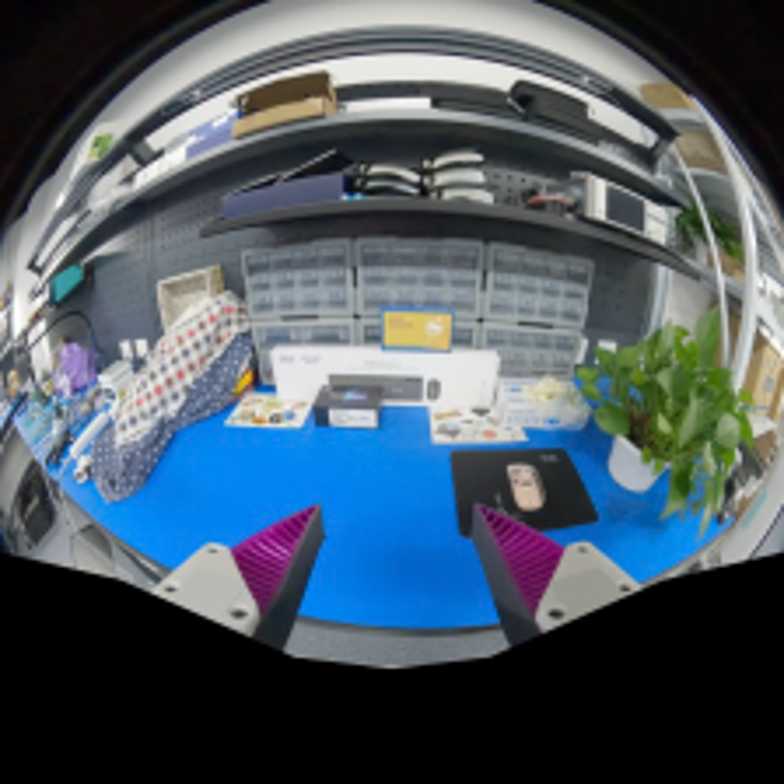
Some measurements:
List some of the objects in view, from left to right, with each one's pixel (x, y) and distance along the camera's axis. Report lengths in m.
1. patterned fabric cloth: [204, 334]; 0.672 m
2. clear plastic drawer cabinet: [313, 278]; 0.673 m
3. clear plastic box: [313, 330]; 0.733 m
4. small black box: [355, 404]; 0.655 m
5. clear plastic box: [369, 330]; 0.721 m
6. clear plastic drawer cabinet: [390, 271]; 0.651 m
7. yellow box: [400, 330]; 0.648 m
8. black mouse pad: [477, 477]; 0.525 m
9. clear plastic drawer cabinet: [523, 285]; 0.635 m
10. clear plastic drawer cabinet: [526, 351]; 0.718 m

